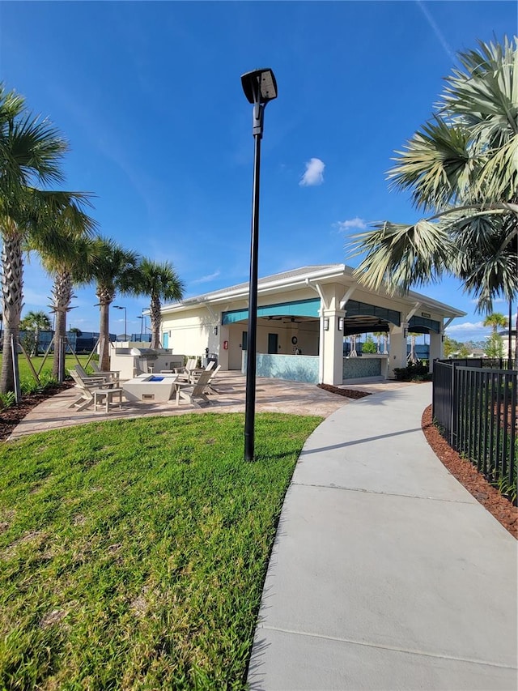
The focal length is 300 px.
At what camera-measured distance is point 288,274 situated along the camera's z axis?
16.2m

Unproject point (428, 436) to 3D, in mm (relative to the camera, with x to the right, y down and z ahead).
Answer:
(3140, 1679, 5551)

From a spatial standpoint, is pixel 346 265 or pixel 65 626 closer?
pixel 65 626

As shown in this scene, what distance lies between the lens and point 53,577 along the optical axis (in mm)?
2105

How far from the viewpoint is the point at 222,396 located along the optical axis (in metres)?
10.0

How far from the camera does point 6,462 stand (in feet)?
13.6

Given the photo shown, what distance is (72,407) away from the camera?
25.4 ft

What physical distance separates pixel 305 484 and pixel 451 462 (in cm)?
235

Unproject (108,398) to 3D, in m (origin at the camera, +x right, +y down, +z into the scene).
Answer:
(-3.67, 1.28, 7.30)

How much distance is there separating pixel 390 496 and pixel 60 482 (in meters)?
3.83

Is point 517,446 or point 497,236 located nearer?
point 517,446

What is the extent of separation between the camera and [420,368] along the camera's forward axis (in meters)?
16.6

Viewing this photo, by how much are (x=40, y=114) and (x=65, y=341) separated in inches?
338

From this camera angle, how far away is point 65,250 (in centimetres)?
844

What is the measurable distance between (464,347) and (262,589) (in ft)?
133

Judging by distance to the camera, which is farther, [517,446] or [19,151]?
[19,151]

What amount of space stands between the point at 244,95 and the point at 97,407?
726 cm

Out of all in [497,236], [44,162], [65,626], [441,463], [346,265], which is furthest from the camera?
[346,265]

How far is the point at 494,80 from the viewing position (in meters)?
5.03

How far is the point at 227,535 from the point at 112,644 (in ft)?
3.48

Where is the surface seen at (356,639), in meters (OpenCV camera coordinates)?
(0.55, 1.66, 1.69)

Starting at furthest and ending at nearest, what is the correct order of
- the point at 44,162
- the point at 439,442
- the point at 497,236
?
1. the point at 497,236
2. the point at 44,162
3. the point at 439,442

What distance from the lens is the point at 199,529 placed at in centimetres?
263
